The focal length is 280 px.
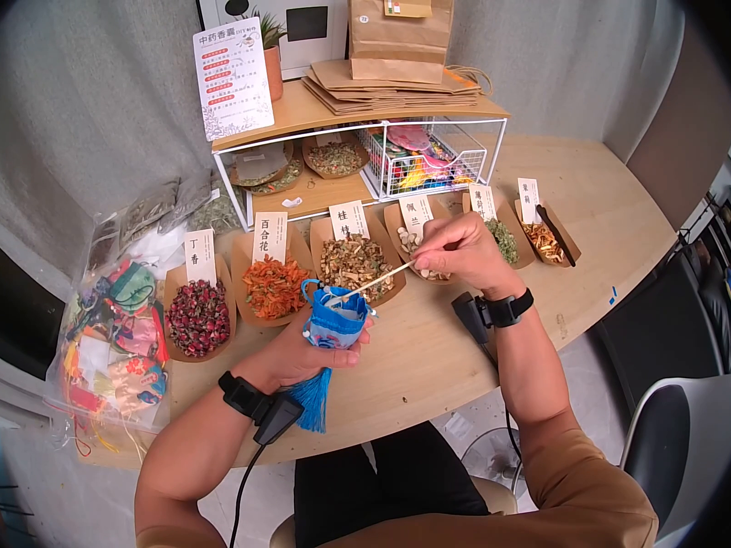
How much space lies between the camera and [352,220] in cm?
45.5

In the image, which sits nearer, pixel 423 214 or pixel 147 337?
pixel 147 337

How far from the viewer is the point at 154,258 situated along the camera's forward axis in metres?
0.400

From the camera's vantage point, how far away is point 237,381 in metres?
0.276

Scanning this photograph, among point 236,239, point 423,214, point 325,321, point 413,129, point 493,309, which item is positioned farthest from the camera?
point 413,129

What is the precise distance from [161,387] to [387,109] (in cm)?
51.9

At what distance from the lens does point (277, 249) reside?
1.421 feet

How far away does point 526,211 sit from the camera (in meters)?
0.511

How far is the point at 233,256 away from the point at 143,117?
37.4 cm

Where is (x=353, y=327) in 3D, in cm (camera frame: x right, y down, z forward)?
(-1.2, 5.5, 28.3)

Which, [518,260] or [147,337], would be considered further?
[518,260]

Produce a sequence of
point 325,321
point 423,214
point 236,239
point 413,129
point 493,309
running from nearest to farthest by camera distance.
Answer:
point 325,321 < point 493,309 < point 236,239 < point 423,214 < point 413,129

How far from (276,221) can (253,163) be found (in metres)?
0.132

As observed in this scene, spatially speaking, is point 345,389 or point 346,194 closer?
point 345,389

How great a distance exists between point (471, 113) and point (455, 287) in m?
0.304

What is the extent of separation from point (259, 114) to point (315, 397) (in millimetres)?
385

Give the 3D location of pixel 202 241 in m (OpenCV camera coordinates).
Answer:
(-0.261, -0.053, 0.394)

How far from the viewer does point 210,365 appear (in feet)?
1.118

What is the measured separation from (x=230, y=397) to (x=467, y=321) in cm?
30.5

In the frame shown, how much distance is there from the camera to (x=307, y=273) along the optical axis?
15.98 inches

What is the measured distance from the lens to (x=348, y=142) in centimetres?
56.6

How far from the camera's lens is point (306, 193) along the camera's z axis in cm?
48.7

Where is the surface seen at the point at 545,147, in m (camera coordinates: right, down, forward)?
(0.615, -0.419, 0.731)
